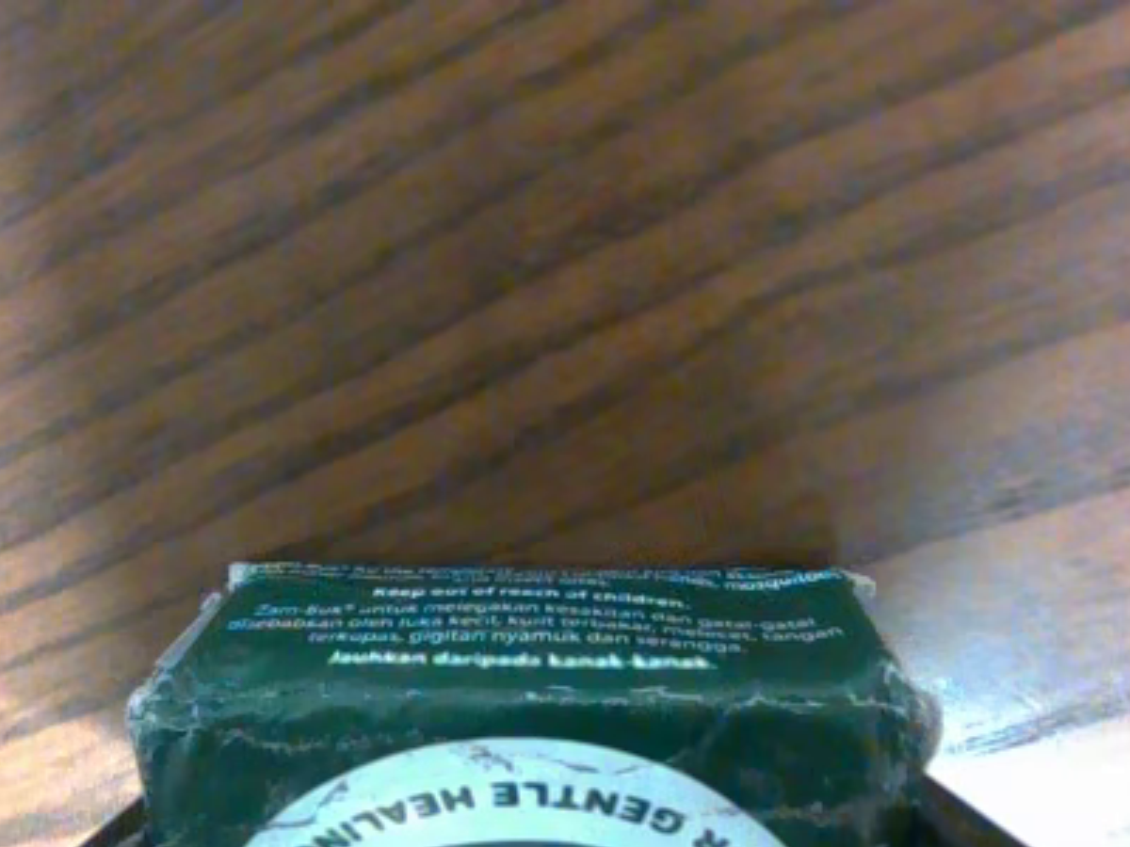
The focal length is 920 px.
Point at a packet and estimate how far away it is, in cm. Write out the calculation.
Position in the image: (529, 789)
Endpoints: (145, 790), (913, 790)
Size in the image = 913 − 145 = 768 px
True size ≈ 5.9 cm
Distance = focal length × true size / size in the image = 920 × 5.9 / 768 = 7.1 cm
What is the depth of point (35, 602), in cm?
9.8
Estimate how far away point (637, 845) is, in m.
0.068
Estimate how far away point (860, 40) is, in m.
0.073
